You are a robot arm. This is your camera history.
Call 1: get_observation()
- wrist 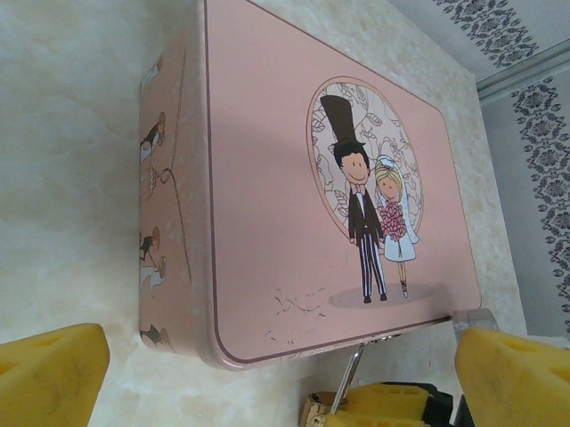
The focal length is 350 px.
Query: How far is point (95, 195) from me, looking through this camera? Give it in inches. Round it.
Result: 8
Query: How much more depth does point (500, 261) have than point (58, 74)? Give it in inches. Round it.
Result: 14
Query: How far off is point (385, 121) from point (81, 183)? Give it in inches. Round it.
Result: 8
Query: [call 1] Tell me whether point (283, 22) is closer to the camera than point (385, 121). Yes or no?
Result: yes
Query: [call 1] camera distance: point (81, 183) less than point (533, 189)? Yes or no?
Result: yes
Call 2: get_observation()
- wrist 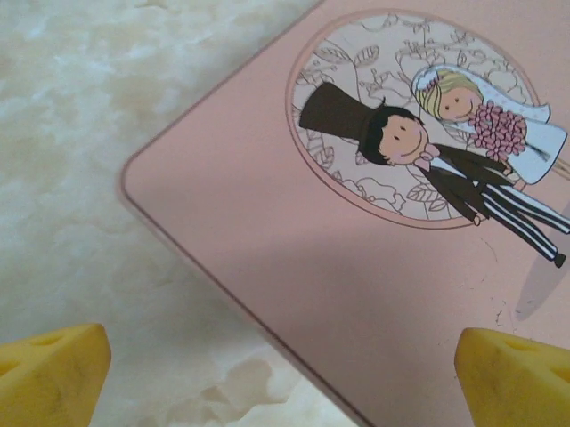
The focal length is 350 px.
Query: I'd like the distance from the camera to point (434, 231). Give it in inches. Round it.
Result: 5
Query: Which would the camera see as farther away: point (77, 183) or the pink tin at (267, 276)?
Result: point (77, 183)
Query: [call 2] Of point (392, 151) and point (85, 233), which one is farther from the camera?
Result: point (85, 233)
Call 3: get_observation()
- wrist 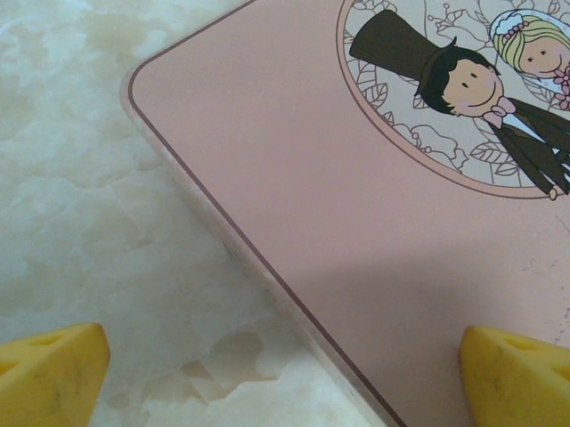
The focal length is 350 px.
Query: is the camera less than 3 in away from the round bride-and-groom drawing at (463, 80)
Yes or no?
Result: no
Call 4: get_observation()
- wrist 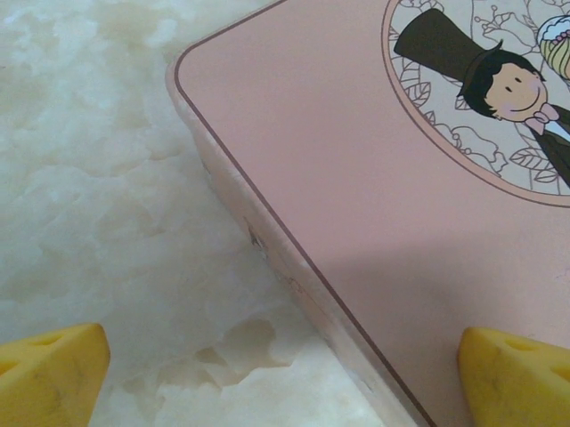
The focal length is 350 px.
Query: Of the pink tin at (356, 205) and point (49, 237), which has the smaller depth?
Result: pink tin at (356, 205)
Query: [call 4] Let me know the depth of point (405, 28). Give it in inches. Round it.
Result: 5
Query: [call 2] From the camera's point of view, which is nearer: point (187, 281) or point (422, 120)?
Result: point (422, 120)
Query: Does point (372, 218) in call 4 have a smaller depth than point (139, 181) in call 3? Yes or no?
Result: yes
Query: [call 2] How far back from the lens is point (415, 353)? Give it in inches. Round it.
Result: 5
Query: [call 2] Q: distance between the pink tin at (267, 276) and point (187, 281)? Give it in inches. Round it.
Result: 4
